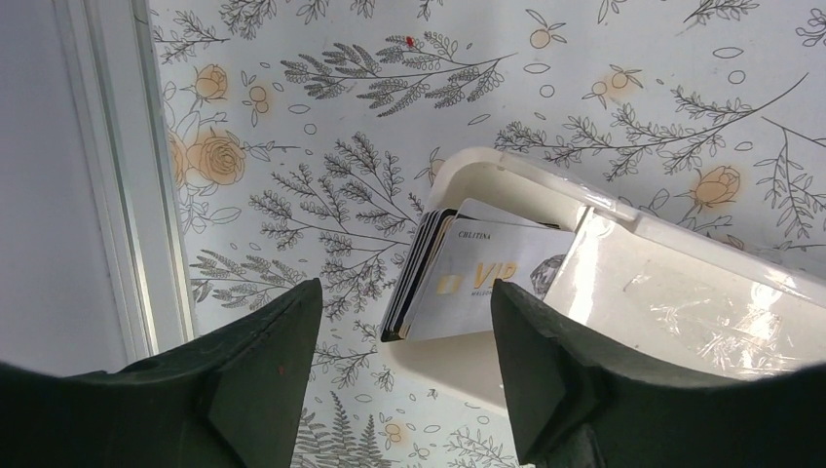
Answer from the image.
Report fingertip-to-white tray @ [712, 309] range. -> The white tray sits 16.0 cm from the gripper's fingertips.
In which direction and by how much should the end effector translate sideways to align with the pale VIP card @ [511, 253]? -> Relative to the jaws, the side-to-side position of the pale VIP card @ [511, 253] is 4.3 cm right.
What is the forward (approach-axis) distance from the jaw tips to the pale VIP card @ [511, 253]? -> The remaining forward travel before the fingers are even with the pale VIP card @ [511, 253] is 2.7 cm.
